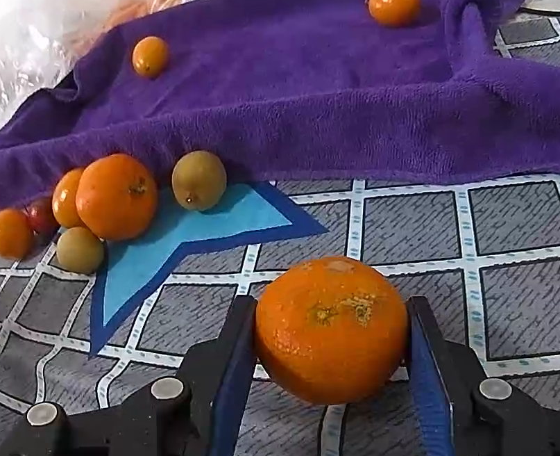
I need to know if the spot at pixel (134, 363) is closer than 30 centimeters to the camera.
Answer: Yep
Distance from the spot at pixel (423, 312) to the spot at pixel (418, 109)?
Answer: 8.4 centimeters
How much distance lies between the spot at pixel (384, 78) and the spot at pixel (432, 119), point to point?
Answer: 8.0 centimeters
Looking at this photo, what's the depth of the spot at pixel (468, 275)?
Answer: 13.4 centimeters
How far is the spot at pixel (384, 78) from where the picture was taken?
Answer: 22.1 centimeters
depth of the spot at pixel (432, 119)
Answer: 15.2 centimeters
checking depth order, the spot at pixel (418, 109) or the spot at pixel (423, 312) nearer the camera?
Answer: The spot at pixel (423, 312)
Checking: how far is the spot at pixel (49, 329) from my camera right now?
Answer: 18.1 centimeters
